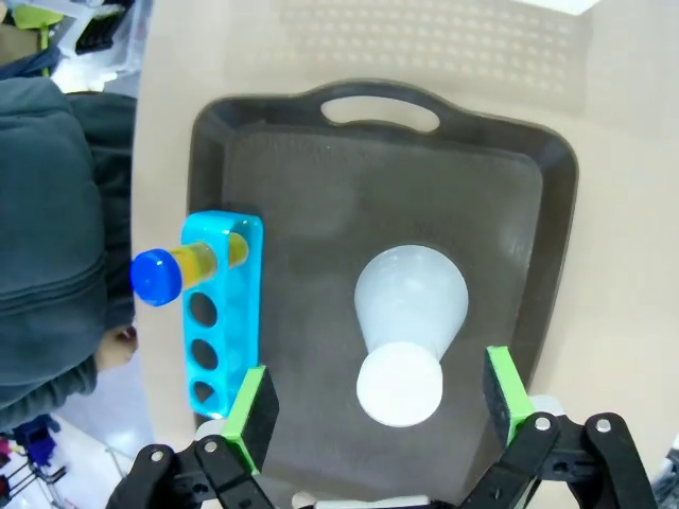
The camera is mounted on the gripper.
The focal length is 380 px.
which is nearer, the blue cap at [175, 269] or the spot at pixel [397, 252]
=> The blue cap at [175, 269], by the look of it.
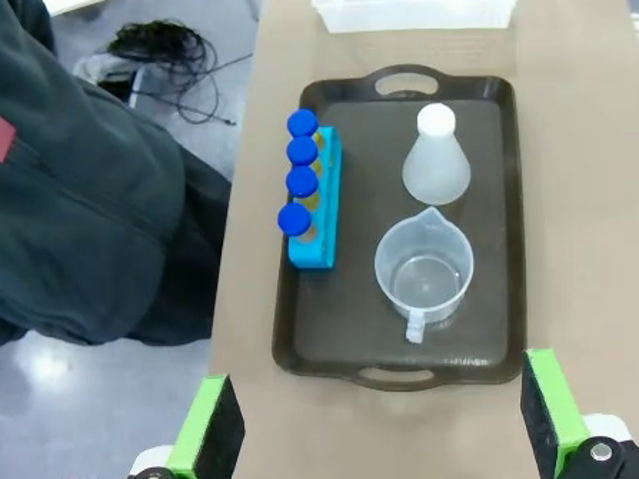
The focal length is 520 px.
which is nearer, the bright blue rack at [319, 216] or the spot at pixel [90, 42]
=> The bright blue rack at [319, 216], by the look of it.
